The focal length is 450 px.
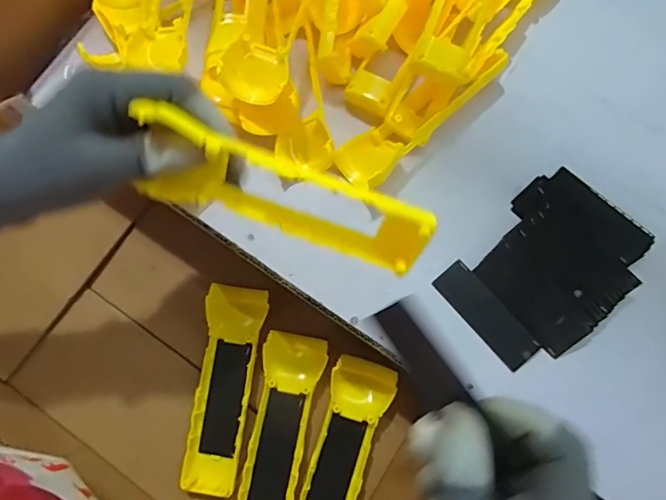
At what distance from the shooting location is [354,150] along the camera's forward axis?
384mm

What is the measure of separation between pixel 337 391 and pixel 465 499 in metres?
0.185

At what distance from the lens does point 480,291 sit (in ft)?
1.189

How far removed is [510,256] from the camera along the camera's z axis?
0.362 m

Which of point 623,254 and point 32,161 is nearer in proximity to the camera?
point 32,161

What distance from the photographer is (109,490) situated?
1.212 feet

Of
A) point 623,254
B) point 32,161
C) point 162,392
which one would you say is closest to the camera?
point 32,161

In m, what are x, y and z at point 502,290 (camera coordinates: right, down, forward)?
(0.134, 0.032, 0.360)

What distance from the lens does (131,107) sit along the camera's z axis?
0.217 metres

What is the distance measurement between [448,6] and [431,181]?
141mm

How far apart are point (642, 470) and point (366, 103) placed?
1.188 ft

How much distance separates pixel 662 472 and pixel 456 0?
0.403 m

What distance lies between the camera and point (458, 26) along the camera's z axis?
1.231 ft

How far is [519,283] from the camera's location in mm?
357

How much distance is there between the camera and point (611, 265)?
1.145ft

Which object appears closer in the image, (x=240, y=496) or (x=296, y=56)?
(x=240, y=496)

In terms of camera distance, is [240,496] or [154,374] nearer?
[240,496]

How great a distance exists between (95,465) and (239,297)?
17.9 cm

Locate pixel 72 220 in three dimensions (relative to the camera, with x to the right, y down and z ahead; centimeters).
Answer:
(-23.5, -2.7, 40.9)

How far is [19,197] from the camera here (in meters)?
0.230

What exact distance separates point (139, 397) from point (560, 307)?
352 mm

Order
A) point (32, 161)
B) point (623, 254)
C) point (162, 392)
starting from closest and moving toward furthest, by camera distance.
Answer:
point (32, 161)
point (623, 254)
point (162, 392)

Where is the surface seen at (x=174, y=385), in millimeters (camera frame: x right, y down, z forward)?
(-137, 117, 392)
